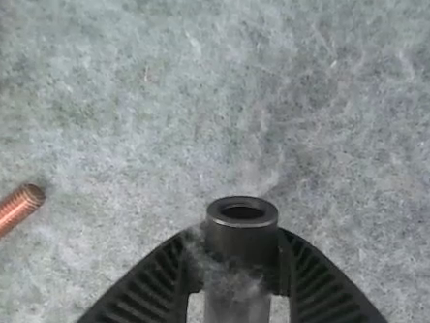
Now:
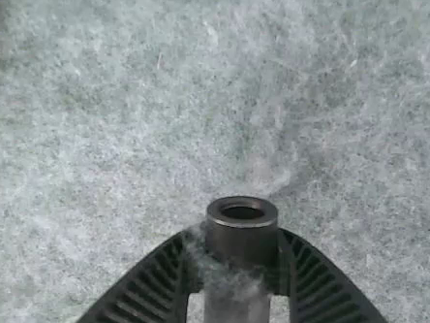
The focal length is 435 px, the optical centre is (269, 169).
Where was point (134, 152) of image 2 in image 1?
[127, 162]
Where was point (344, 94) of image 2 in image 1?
[326, 95]
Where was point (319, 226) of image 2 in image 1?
[310, 224]
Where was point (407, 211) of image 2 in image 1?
[396, 205]
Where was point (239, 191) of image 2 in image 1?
[232, 193]
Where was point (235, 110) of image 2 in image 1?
[222, 116]
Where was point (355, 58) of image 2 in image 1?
[335, 59]
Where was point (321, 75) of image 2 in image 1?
[303, 77]
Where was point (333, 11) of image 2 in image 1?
[310, 15]
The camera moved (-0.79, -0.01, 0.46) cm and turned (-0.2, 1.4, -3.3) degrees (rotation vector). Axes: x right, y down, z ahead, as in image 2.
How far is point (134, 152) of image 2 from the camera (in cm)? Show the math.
In image 1: (127, 162)
Lens distortion: small
With the camera's turn undone = (127, 162) rotated by (0.2, -1.4, 3.3) degrees = (116, 152)
Shift in x = 116 - 134 = -18 px
Pixels from centre = 116 - 269 = -153 px
Depth = (focal length * move right - pixels from centre * move ahead) / shift = (435 * (-0.79) - (-153) * 0.46) / (-18) = (-343.65 - (-70.38)) / (-18) = -273.27 / (-18) = 15.2 cm
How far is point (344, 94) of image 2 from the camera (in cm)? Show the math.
In image 1: (326, 95)
Lens distortion: small
With the camera's turn undone = (326, 95) rotated by (0.2, -1.4, 3.3) degrees = (319, 97)
Shift in x = 319 - 344 = -25 px
Pixels from centre = 319 - 269 = 50 px
Depth = (focal length * move right - pixels from centre * move ahead) / shift = (435 * (-0.79) - 50 * 0.46) / (-25) = (-343.65 - 23) / (-25) = -366.65 / (-25) = 14.7 cm
